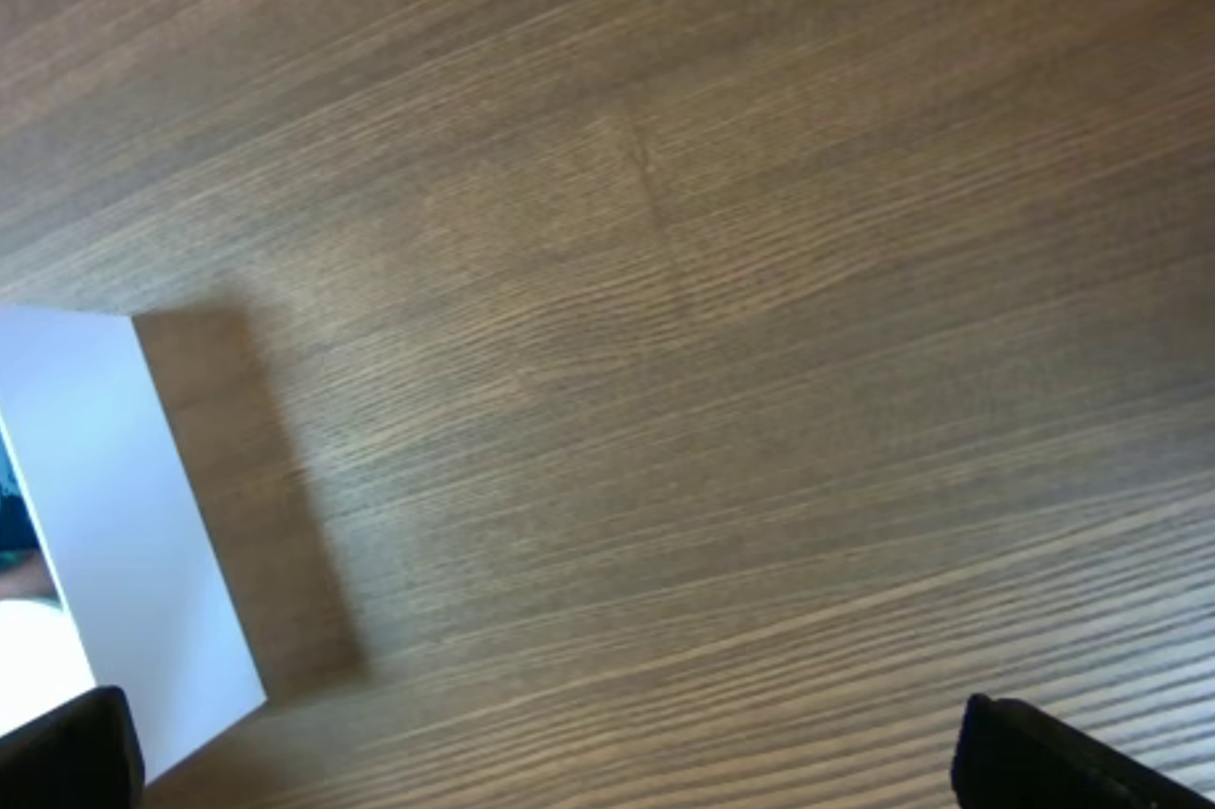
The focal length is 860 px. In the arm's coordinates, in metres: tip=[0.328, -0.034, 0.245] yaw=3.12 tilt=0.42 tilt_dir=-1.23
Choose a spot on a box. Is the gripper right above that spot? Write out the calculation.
Box: at (54, 359)
Where the gripper would land: (671, 482)
Offset right in the image ≈ -0.241 m
Offset up in the image ≈ 0.049 m
Image right, in the arm's axes = (cos(yaw), sin(yaw)) = (cos(3.12), sin(3.12)) = (-1.000, 0.022)
Image up, in the arm's axes = (-sin(yaw), cos(yaw)) = (-0.022, -1.000)
Move = offset right * image right + offset up * image up = -0.241 * (-1.000, 0.022) + 0.049 * (-0.022, -1.000) = (0.240, -0.054) m
New position = tip + move = (0.328, -0.034) + (0.240, -0.054) = (0.568, -0.088) m
Distance to move = sqrt(0.240^2 + (-0.054)^2) = 0.246 m
Lined up (within 0.02 m)? 0.246 >= 0.02, so no
